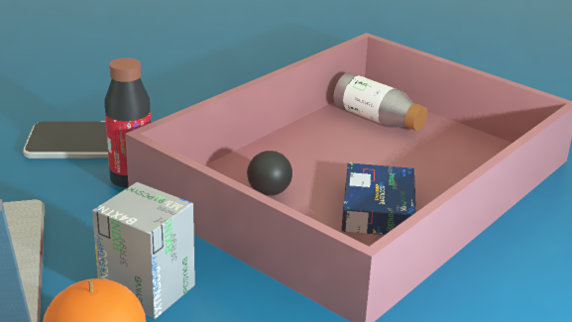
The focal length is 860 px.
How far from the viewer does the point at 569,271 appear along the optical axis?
801 mm

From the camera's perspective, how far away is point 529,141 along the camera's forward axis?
87.3 centimetres

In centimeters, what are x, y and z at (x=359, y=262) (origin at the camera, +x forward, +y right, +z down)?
(69.8, 6.0, 8.2)

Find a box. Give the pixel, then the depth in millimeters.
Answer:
(146, 245), 695 millimeters

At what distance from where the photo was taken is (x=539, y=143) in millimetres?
898

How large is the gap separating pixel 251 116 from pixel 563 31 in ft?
2.127

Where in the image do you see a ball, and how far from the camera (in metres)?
(270,172), 0.869 metres

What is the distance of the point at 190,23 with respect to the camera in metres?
1.335

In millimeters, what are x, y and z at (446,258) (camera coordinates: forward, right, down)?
(808, 152, 92)

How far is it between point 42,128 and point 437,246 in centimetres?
48.5

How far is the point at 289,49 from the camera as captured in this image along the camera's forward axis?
1.259 metres

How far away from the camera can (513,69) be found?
122.3cm

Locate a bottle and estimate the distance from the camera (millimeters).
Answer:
[378, 102], 1023 millimeters

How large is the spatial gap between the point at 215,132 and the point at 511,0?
773 millimetres

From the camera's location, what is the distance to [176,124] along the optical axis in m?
0.891

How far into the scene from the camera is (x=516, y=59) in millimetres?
1256
